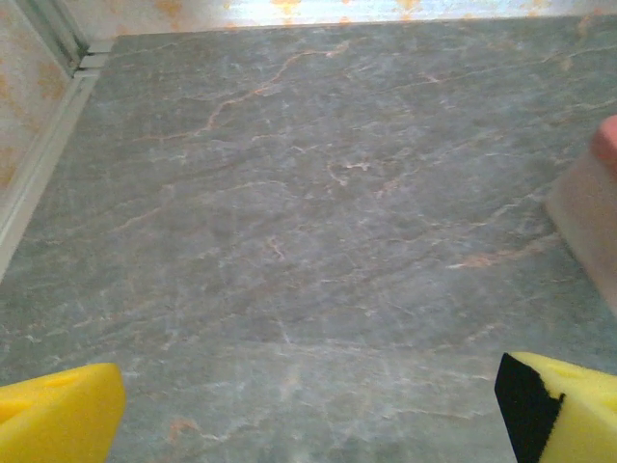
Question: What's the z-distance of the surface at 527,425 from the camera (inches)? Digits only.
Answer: 3.2

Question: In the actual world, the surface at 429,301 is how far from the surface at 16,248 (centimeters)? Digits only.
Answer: 34.2

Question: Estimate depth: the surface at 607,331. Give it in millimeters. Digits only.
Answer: 253

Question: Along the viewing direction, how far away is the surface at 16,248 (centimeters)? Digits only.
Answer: 32.2

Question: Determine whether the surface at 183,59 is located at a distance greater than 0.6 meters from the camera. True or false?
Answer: false

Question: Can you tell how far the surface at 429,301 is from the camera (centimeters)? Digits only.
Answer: 27.2

